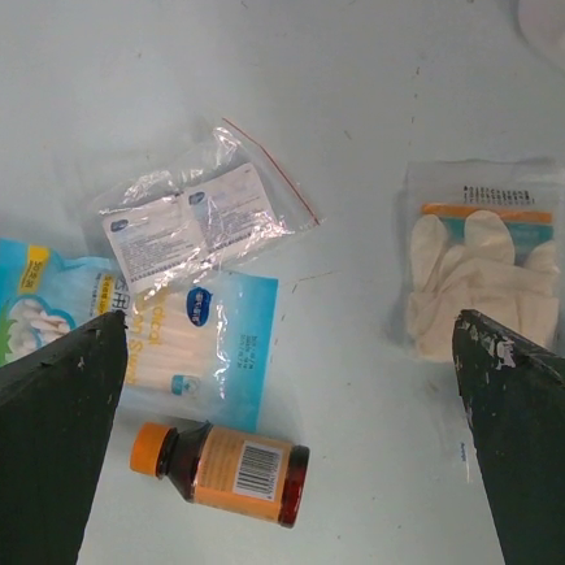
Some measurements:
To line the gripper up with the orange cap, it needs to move 79 mm to the left.
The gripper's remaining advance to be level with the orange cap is 48 mm.
